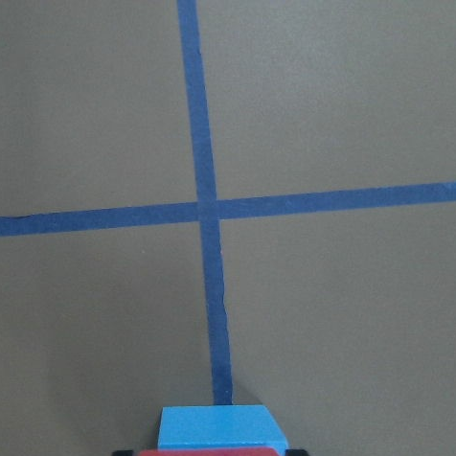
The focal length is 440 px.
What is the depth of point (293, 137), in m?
0.226
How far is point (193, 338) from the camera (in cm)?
21.8
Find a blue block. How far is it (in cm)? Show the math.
Pixel: (176, 428)
Edge pixels: (161, 423), (281, 432)
Size in pixels = √((281 − 161)² + (432 − 423)²) = 120 px
Physical size ≈ 5.1 cm
Distance from the camera = focal length × physical size ÷ size in pixels = 440 × 5.1 ÷ 120 = 18.7 cm
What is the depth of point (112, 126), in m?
0.226
